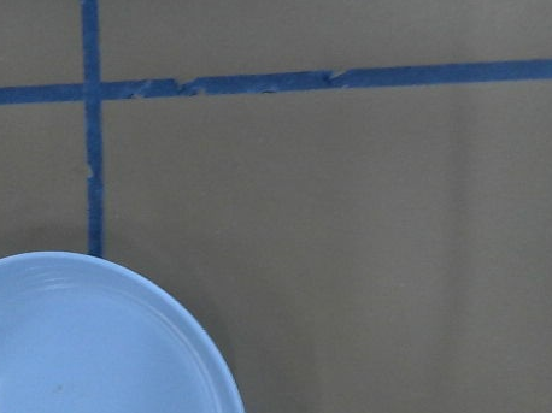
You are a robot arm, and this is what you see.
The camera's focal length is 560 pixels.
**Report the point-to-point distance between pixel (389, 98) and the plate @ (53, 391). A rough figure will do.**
10 in

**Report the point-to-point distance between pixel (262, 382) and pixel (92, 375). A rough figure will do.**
4 in

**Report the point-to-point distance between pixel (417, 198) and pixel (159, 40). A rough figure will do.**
6 in

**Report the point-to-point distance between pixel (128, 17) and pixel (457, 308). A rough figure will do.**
9 in

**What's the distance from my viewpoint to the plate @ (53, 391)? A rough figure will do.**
12 in

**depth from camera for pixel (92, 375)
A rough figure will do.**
12 in

